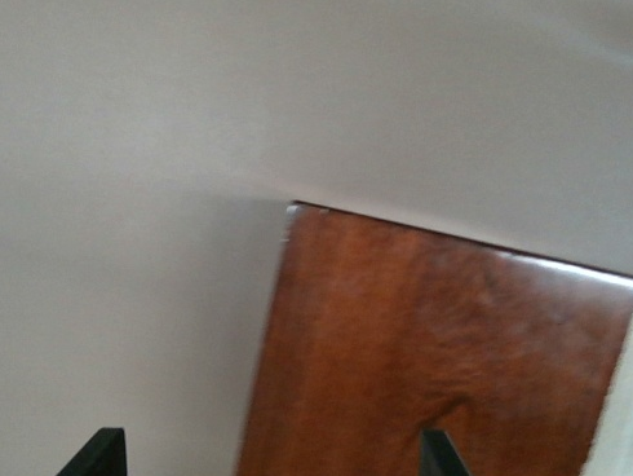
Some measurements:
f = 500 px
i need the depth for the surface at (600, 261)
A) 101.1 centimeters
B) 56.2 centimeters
B
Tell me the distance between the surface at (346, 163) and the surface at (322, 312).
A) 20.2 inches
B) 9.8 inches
B
